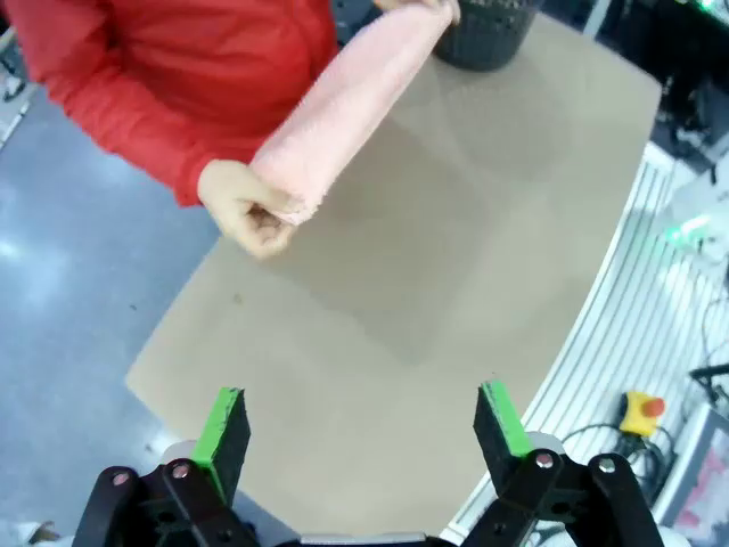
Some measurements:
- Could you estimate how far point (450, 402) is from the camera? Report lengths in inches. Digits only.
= 24.2
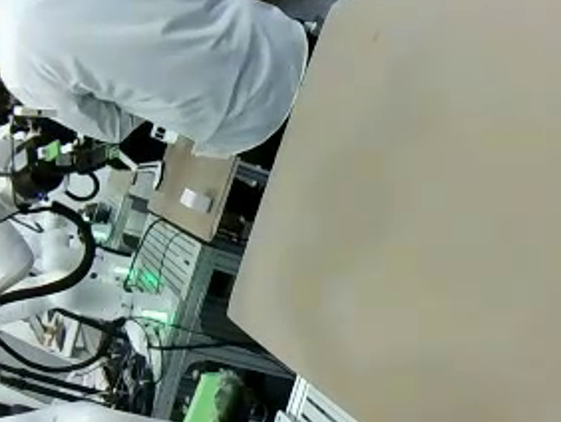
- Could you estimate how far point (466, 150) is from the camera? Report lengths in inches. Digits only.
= 28.9
